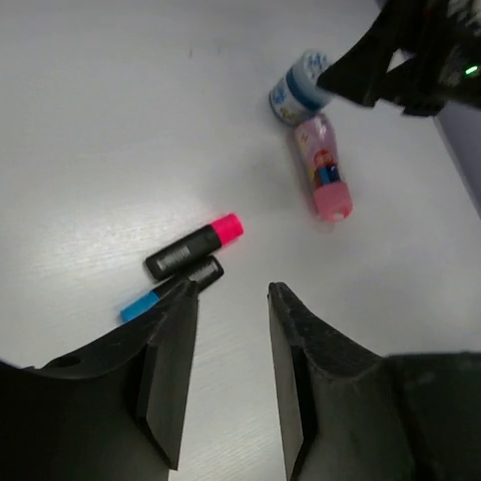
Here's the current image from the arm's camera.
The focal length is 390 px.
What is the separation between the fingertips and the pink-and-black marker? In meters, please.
around 0.236 meters
